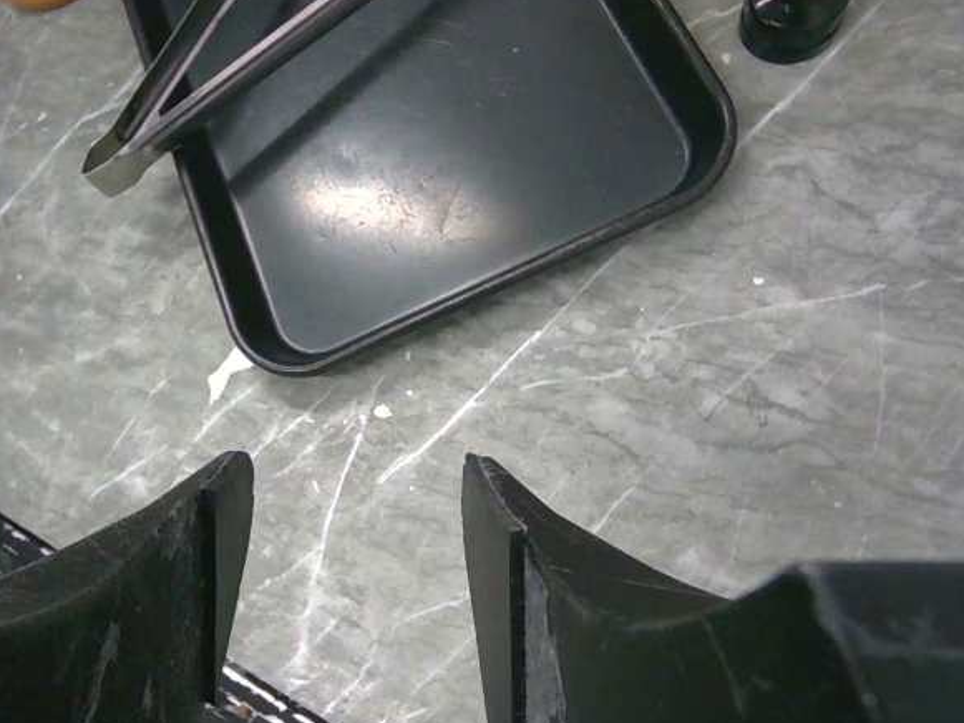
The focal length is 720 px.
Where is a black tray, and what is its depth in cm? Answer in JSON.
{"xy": [495, 123], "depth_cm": 35.0}
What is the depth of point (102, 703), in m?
0.072
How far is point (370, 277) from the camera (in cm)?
35.0
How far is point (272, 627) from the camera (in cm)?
32.8
